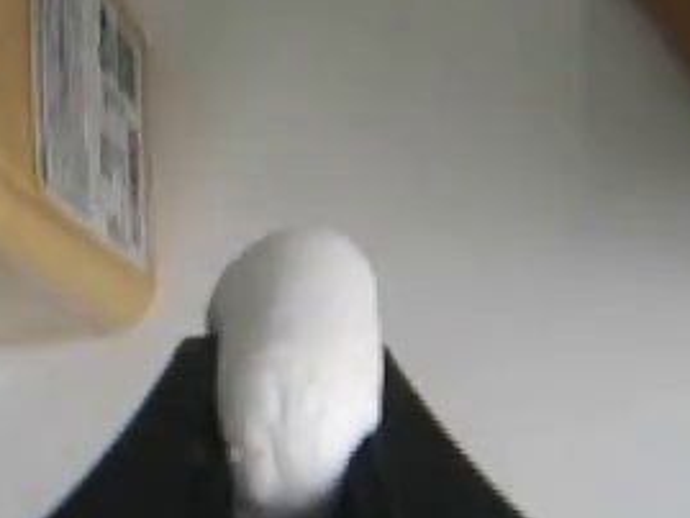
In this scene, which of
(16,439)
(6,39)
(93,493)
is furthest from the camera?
(16,439)

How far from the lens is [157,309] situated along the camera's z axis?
1.052 feet

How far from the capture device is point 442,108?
1.067 feet

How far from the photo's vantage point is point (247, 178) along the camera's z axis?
0.326 meters

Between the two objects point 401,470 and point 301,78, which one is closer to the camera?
point 401,470

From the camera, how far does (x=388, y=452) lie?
95mm

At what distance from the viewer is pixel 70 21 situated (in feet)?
0.854

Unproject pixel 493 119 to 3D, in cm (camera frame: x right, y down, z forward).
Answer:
(3.8, -3.6, 32.3)

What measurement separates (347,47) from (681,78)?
8.4 centimetres

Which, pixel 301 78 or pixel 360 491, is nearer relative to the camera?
pixel 360 491

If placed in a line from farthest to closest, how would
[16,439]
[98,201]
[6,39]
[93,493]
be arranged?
[16,439] > [98,201] > [6,39] > [93,493]

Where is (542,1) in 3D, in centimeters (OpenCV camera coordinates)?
(5.1, -6.7, 32.8)

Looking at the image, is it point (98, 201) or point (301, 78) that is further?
point (301, 78)

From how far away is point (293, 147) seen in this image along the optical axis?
327mm

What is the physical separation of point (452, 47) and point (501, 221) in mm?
48

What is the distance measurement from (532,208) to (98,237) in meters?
0.110

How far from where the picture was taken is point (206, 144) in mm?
329

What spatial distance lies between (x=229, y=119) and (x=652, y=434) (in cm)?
13.0

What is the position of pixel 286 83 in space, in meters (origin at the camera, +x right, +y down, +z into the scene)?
(-0.015, -0.046, 0.330)

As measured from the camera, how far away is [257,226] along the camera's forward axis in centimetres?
32.3

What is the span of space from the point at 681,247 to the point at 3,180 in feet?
0.560

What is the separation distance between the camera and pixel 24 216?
0.229m

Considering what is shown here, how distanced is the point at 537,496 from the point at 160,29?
0.502 ft
